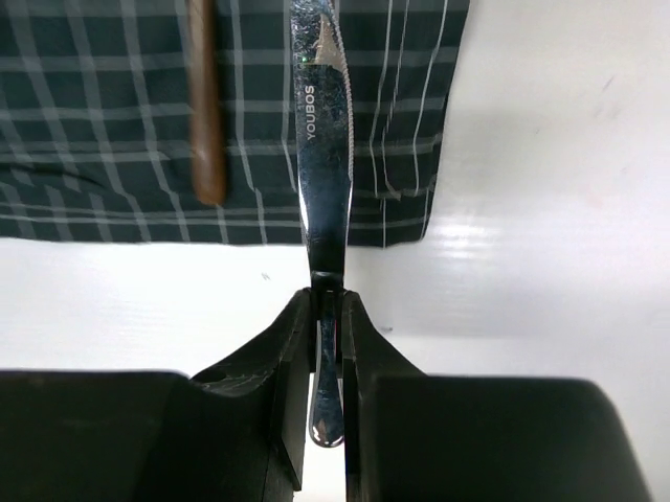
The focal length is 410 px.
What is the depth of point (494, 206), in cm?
17.1
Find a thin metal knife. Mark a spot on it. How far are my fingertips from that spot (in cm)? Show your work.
Where the fingertips would meet: at (328, 300), depth ~ 14.9 cm
Thin metal knife: at (325, 119), depth ~ 11.2 cm
Ahead = object depth - fingertip depth = 11.2 - 14.9 = -3.7 cm
Right of the fingertips ~ 0.1 cm
Down from the fingertips ~ -5.4 cm
Distance = sqrt(ahead**2 + right**2 + down**2) = sqrt((-3.7)**2 + 0.1**2 + (-5.4)**2) = 6.5 cm
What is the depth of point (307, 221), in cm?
12.9
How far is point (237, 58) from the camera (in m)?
0.14
